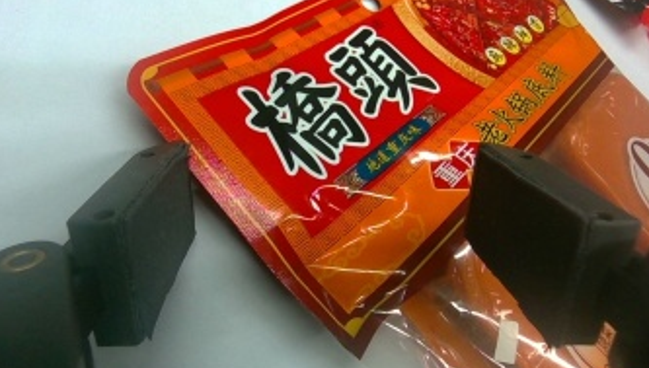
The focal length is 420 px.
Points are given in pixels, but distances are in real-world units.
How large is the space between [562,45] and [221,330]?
167mm

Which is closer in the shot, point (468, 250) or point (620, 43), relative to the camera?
point (468, 250)

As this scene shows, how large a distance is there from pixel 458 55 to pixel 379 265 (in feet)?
0.288

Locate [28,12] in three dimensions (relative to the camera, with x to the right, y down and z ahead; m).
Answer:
(-0.074, -0.043, 0.101)

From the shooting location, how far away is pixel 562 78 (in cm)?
16.1

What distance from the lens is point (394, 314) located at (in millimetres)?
104

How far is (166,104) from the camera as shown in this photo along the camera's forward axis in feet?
0.334

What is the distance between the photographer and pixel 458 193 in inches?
4.73

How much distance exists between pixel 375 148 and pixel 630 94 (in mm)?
115

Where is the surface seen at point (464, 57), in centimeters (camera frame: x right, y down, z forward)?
(4.9, -4.5, 15.2)

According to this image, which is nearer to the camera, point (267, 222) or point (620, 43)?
point (267, 222)

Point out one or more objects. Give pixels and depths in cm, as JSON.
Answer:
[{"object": "header", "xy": [349, 121], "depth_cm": 12.3}]

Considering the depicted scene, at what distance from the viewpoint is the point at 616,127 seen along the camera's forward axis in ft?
0.509

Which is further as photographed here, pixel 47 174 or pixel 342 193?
pixel 342 193

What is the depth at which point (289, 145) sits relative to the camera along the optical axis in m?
0.112

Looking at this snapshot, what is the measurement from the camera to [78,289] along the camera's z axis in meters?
0.063

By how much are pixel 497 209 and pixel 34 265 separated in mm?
87

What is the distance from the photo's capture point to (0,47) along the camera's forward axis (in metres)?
0.095
